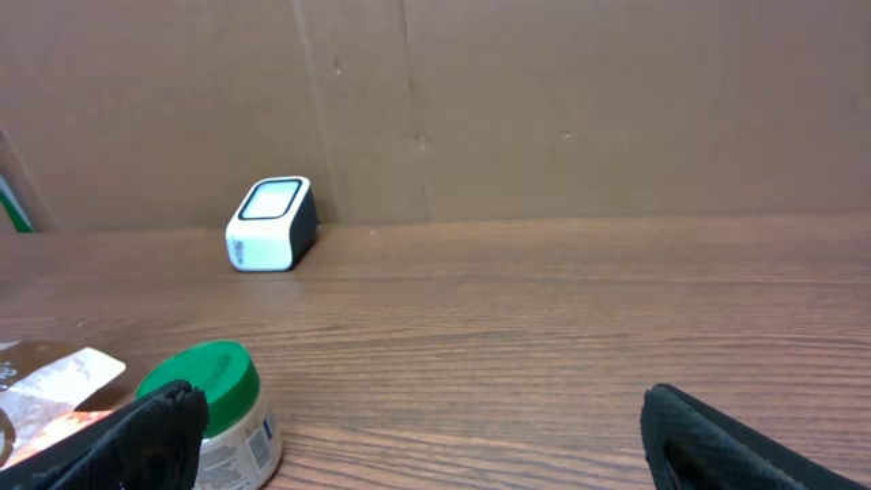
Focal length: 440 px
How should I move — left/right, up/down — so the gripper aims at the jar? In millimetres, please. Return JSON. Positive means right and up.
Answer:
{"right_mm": -115, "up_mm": -151}
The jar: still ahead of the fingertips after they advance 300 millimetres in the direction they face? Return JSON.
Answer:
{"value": false}
